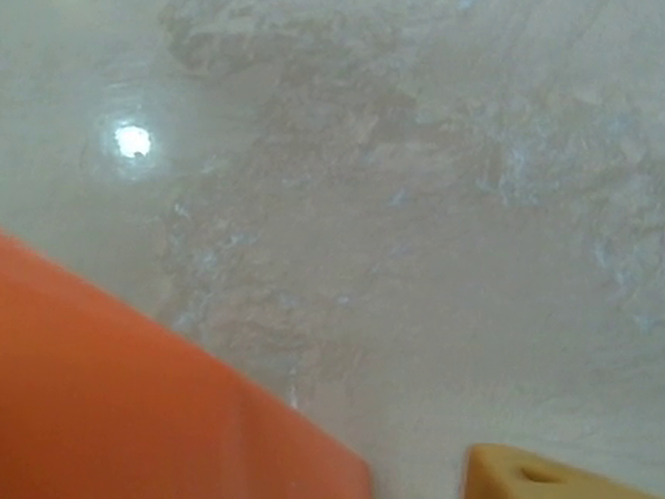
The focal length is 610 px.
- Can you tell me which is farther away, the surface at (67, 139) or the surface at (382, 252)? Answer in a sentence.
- Of the surface at (67, 139) and the surface at (382, 252), the one sitting further away is the surface at (67, 139).
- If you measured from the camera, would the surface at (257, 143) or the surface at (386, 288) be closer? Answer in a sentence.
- Checking the surface at (257, 143) against the surface at (386, 288), the one with less depth is the surface at (386, 288).
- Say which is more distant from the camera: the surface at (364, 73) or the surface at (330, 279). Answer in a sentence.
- Between the surface at (364, 73) and the surface at (330, 279), the object deeper in the scene is the surface at (364, 73).
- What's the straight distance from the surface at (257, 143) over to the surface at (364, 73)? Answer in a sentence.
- The distance of the surface at (257, 143) from the surface at (364, 73) is about 2.5 inches.
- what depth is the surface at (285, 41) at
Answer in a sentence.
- Measured from the camera, the surface at (285, 41) is 13.0 inches away.
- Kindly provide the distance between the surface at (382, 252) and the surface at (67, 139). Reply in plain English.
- Straight-line distance, the surface at (382, 252) to the surface at (67, 139): 7.7 inches.
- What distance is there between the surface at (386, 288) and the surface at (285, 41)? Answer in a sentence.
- From the surface at (386, 288) to the surface at (285, 41) it is 6.1 inches.
